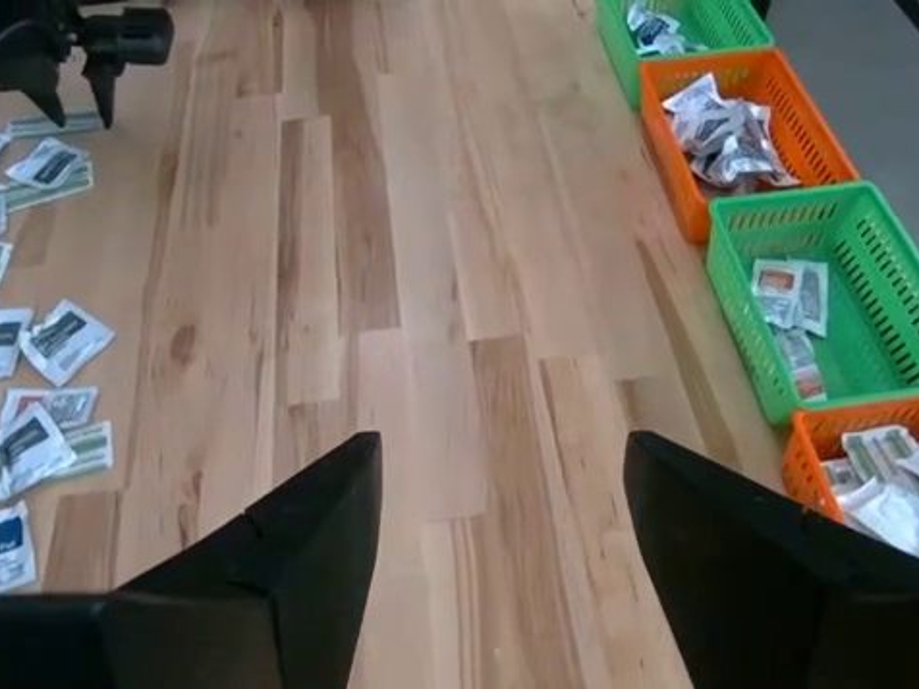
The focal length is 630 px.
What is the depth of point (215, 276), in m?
0.463
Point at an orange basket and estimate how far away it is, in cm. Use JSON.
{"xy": [753, 74], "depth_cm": 49.4}
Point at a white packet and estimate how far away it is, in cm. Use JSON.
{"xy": [70, 336], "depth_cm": 43.8}
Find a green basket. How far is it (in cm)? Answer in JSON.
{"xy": [898, 350], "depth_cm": 38.8}
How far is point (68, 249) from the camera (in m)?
0.482
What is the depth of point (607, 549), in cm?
35.3
